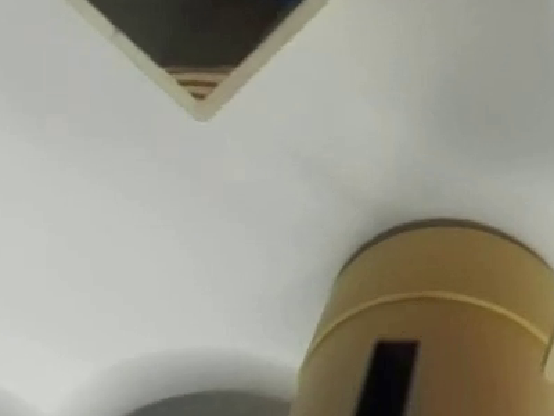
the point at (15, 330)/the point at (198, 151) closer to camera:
point at (198, 151)
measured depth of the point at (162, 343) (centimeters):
41.2
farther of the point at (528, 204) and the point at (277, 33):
point at (528, 204)
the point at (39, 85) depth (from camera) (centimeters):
36.8
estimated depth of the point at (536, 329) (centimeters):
31.1
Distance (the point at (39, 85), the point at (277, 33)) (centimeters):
12.5
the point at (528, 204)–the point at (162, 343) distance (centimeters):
15.5
